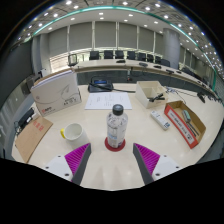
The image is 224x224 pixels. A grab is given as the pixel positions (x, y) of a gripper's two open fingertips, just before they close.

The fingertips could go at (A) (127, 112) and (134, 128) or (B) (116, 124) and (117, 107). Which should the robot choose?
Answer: B

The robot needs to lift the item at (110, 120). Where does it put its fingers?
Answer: [[105, 117], [130, 115]]

